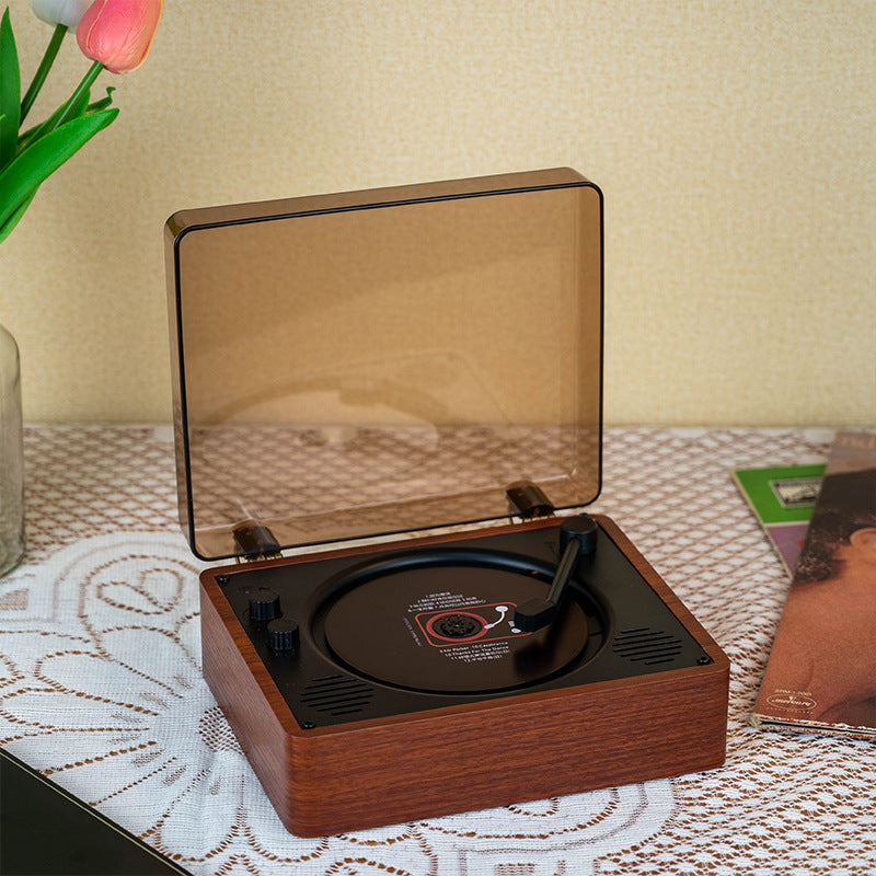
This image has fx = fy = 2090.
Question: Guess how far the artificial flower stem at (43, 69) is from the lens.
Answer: approximately 99.2 cm

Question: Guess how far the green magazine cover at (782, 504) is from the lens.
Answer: approximately 112.9 cm

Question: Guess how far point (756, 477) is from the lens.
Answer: approximately 115.9 cm

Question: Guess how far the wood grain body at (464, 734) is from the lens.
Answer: approximately 86.3 cm

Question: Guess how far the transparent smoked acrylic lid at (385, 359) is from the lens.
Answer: approximately 103.5 cm

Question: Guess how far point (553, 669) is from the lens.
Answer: approximately 89.6 cm

